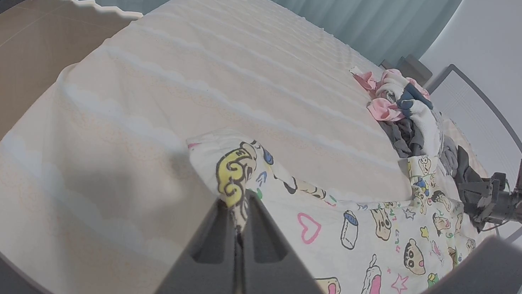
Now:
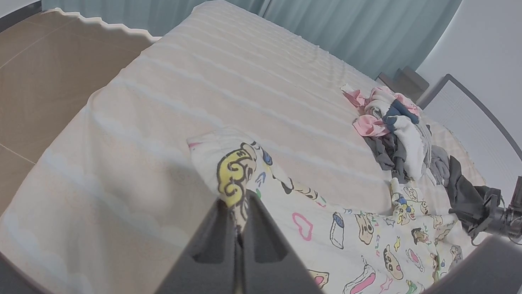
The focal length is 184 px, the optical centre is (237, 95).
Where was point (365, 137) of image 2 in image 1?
[380, 122]
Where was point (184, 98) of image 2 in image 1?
[180, 69]
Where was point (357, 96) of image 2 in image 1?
[368, 79]
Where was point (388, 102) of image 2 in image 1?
[401, 86]
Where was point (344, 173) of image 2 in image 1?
[366, 159]
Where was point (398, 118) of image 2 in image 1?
[414, 102]
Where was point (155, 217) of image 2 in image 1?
[139, 224]
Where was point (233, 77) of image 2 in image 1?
[238, 49]
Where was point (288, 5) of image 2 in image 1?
out of view
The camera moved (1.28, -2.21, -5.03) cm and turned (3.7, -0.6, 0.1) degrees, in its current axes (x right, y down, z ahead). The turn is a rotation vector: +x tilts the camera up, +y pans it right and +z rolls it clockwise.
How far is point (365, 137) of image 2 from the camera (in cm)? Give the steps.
Match in image 1: (380, 122)
Lens distortion: too large to triangulate
Estimated depth ≈ 39.9 cm
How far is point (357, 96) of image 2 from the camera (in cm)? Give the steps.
Match in image 1: (368, 79)
Lens distortion: too large to triangulate
Estimated depth ≈ 53.8 cm
